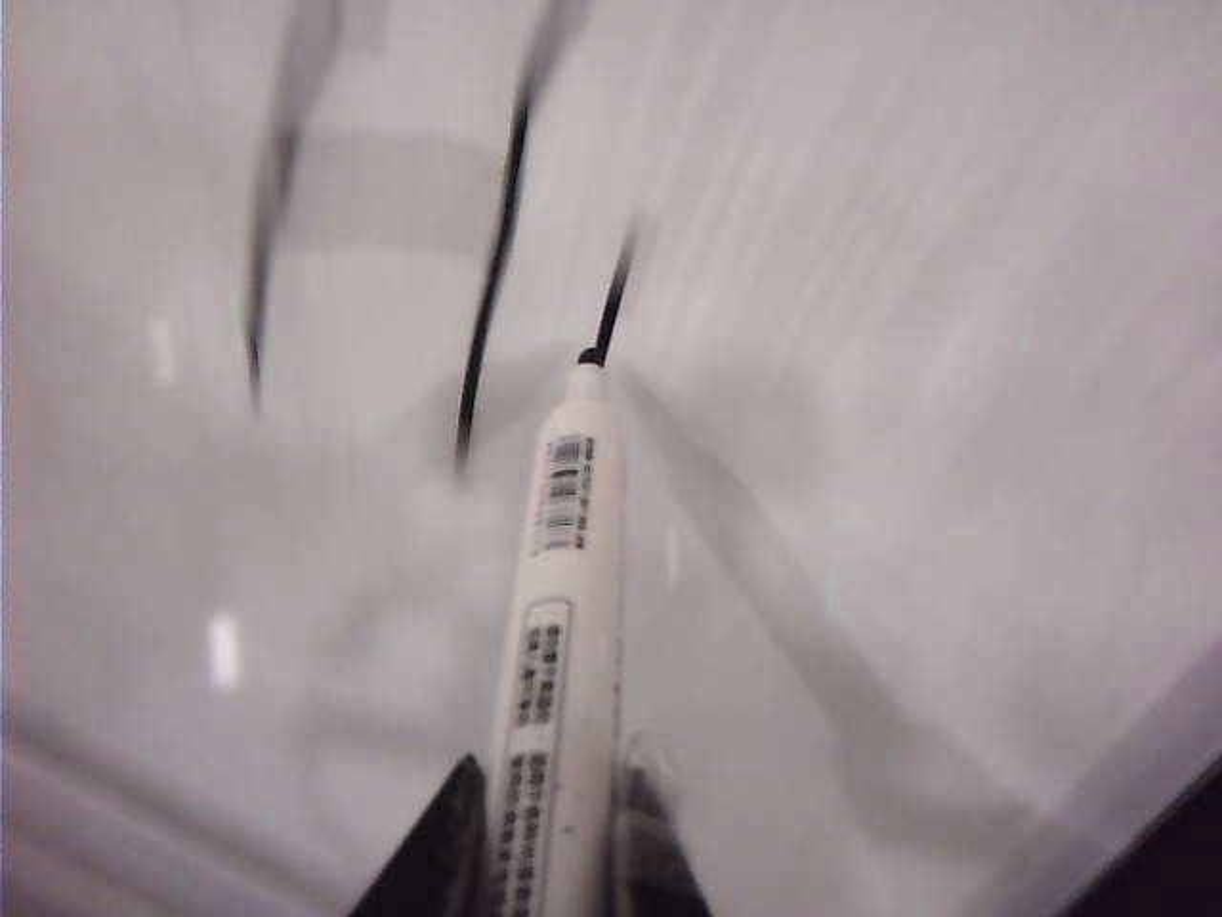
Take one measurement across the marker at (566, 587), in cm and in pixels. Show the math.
Physical span ≈ 1.5 cm
Edges: (515, 587), (624, 589)
Apparent span = √((624 - 515)² + (589 - 587)²) = 109 px
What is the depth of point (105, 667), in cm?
26.4
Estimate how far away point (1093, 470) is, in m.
0.160
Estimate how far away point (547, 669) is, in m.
0.103
